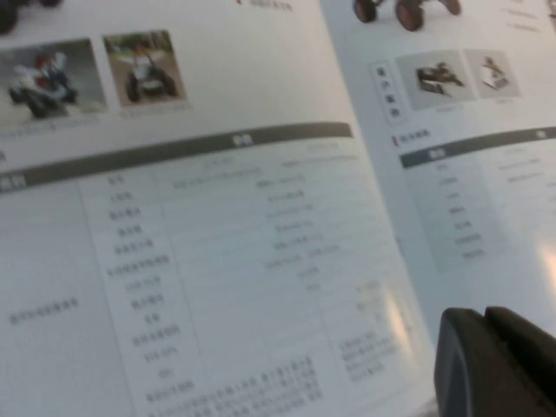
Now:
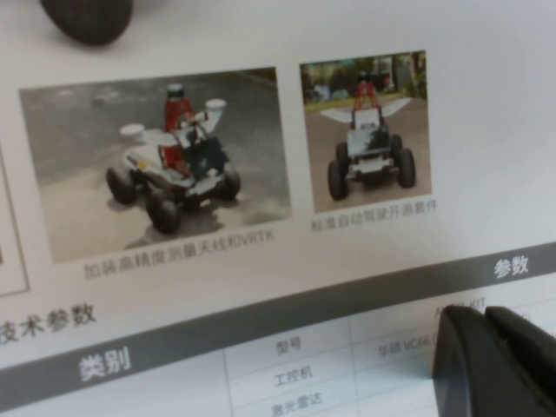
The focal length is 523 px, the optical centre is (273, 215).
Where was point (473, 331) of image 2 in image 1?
on the gripper
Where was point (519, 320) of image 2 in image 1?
on the gripper
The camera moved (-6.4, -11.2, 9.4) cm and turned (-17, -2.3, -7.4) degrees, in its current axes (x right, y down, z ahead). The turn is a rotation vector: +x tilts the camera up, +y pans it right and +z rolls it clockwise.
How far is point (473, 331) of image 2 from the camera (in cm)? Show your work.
Same point in image 1: it moves with the camera, so can't triangulate
Estimated depth ≈ 9.7 cm
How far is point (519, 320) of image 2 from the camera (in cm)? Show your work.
Same point in image 1: it moves with the camera, so can't triangulate
Estimated depth ≈ 10.3 cm
